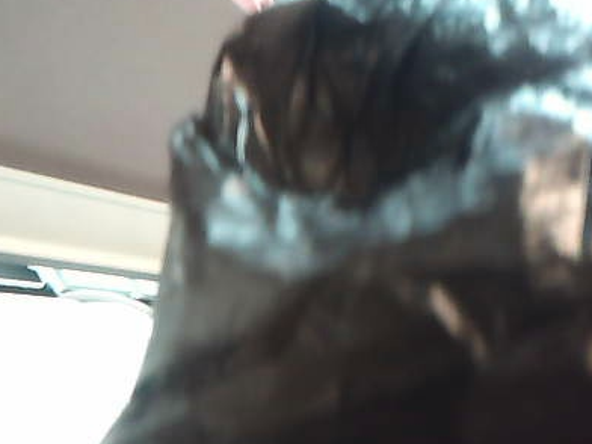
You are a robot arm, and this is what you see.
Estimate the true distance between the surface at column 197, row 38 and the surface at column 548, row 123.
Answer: It's about 55.6 cm.
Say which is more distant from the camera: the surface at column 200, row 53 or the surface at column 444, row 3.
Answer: the surface at column 200, row 53
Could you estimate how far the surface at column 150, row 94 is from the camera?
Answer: Roughly 60.8 cm.
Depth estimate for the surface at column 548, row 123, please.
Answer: 8.5 cm or so.
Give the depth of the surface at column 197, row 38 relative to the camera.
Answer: I'd estimate 60.6 cm.
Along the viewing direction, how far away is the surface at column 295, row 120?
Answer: The camera is 10.1 cm from the surface at column 295, row 120.
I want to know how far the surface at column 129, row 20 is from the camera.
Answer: Its depth is about 55.9 cm.
